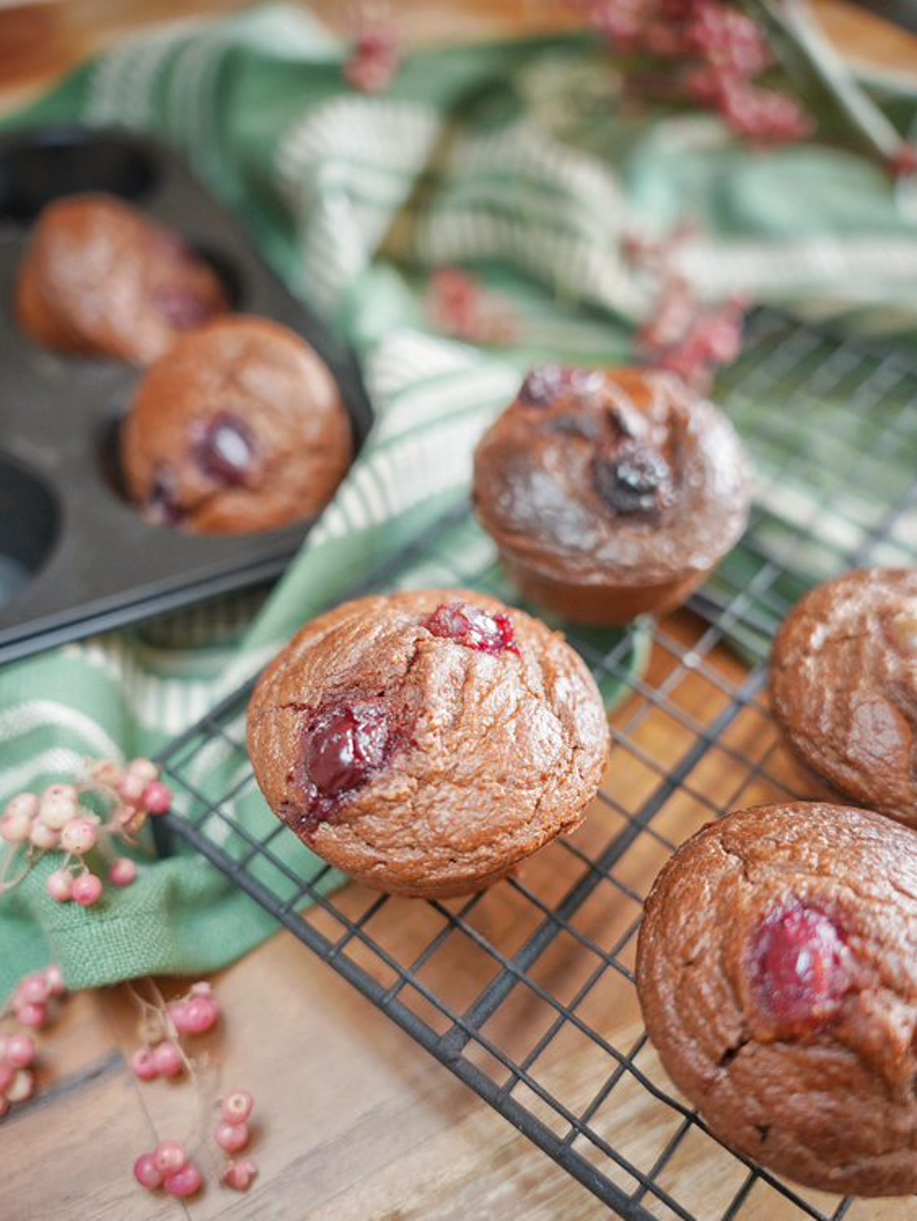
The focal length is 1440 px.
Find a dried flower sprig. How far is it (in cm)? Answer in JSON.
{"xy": [194, 1068], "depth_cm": 29.4}
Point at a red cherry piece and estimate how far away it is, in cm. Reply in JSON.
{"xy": [798, 969], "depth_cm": 25.9}
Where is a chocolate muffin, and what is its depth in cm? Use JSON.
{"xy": [427, 739], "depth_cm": 28.2}
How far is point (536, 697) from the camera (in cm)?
29.5
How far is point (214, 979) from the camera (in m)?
0.31
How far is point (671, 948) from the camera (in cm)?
27.4
